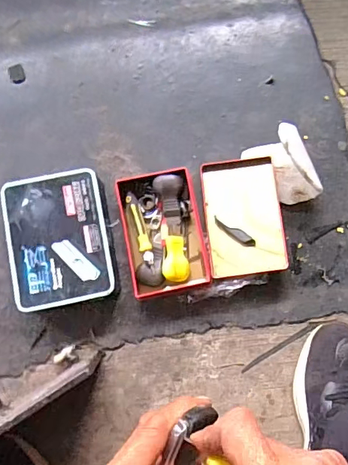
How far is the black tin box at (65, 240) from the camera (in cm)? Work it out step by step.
Opposite edges: (46, 174), (68, 305)
Real size: about 16.8 cm
Apparent size = sqrt((68 - 46)^2 + (305 - 174)^2) = 133 px
Focal length: about 460 px
Distance = focal length * real size / apparent size = 460 * 16.8 / 133 = 58.1 cm
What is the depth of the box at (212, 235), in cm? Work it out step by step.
Opposite edges: (124, 240), (281, 212)
Real size: about 21.3 cm
Apparent size = sqrt((281 - 124)^2 + (240 - 212)^2) = 159 px
Distance = focal length * real size / apparent size = 460 * 21.3 / 159 = 61.6 cm
